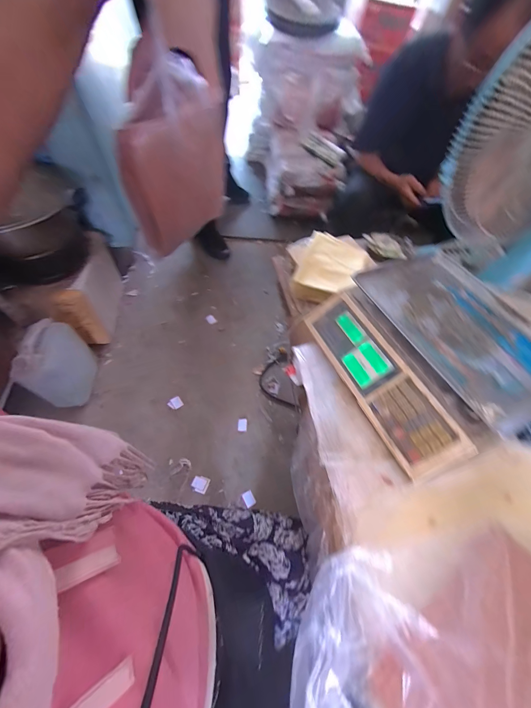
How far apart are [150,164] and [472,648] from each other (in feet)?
2.508

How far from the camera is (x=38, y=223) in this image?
696 mm

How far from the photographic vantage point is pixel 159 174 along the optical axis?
1.491 ft

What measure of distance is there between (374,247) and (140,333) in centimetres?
91.4

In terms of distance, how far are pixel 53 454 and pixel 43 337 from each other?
785mm

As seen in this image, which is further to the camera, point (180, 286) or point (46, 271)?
point (180, 286)

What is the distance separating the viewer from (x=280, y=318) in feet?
4.069

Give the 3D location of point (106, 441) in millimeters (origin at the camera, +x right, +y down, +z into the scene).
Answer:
(-126, 70, 221)

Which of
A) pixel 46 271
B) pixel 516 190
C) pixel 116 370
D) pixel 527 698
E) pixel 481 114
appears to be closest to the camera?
pixel 527 698

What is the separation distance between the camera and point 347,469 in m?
0.410

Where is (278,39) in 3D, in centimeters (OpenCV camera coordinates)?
(6.7, -161.9, 138.0)

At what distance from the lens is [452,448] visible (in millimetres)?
367

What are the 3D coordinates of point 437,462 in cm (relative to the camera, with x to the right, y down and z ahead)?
(24.1, 15.2, 37.4)

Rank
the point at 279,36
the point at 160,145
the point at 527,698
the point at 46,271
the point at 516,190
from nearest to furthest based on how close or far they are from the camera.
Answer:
1. the point at 527,698
2. the point at 160,145
3. the point at 516,190
4. the point at 46,271
5. the point at 279,36

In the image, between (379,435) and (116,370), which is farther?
(116,370)

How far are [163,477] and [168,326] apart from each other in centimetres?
57.7

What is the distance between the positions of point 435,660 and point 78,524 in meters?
0.400

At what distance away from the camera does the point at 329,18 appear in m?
1.368

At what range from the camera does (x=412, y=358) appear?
1.395 ft

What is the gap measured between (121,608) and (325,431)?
32.3cm

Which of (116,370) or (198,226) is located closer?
(198,226)

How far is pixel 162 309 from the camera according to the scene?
1168 mm

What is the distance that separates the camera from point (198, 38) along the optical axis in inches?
18.77
